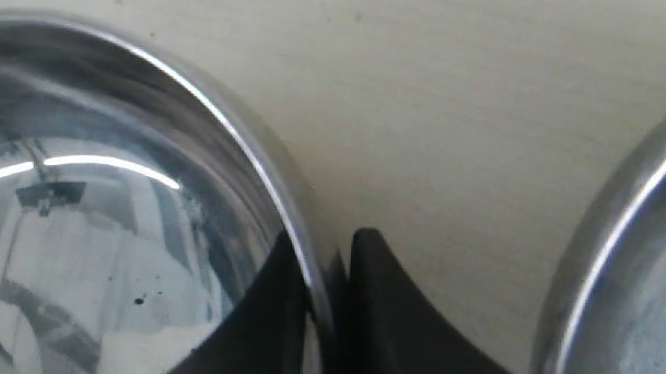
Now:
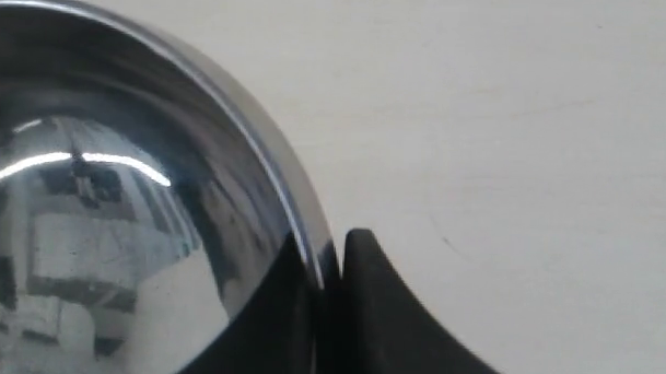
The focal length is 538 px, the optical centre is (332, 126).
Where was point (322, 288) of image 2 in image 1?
on the gripper
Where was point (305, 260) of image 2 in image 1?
on the gripper
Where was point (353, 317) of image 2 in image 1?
on the gripper
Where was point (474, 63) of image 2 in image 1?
out of view
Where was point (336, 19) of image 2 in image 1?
out of view
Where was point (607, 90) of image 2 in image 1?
out of view
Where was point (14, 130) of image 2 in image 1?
out of view
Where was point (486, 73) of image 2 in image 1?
out of view
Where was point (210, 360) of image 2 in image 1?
on the gripper
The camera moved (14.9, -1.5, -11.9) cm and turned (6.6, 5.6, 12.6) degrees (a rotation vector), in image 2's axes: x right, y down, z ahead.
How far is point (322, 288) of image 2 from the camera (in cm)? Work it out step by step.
Same point in image 1: it moves with the camera, so can't triangulate
Depth by eye ≈ 9.3 cm
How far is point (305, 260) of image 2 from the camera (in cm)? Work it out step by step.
Same point in image 1: it moves with the camera, so can't triangulate
Depth by eye ≈ 9.9 cm
